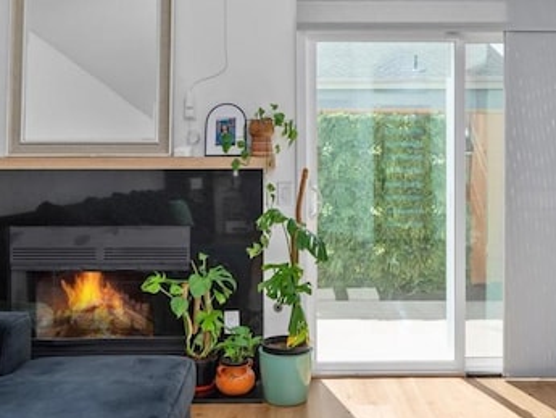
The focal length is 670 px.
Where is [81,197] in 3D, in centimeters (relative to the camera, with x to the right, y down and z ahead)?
(-103, -6, 360)

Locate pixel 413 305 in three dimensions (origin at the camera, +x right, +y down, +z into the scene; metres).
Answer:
(0.76, 0.54, 3.80)

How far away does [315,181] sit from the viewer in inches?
148

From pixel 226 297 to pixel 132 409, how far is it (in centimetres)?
147

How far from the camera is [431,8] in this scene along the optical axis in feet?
11.6

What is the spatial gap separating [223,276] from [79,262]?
2.53 feet

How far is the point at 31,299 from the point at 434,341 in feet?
7.26

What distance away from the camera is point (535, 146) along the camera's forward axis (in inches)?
141

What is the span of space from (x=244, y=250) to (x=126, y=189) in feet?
2.30

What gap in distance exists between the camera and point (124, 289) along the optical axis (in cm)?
372

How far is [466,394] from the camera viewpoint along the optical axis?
3.45 m

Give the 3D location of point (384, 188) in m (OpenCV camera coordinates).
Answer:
(0.60, -0.12, 3.76)

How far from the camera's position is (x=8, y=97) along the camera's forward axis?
11.7 feet

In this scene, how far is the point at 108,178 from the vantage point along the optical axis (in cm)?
358

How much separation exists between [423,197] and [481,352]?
0.93 m

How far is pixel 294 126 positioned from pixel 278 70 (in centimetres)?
32

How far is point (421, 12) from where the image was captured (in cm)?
354

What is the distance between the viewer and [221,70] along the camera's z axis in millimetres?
3598
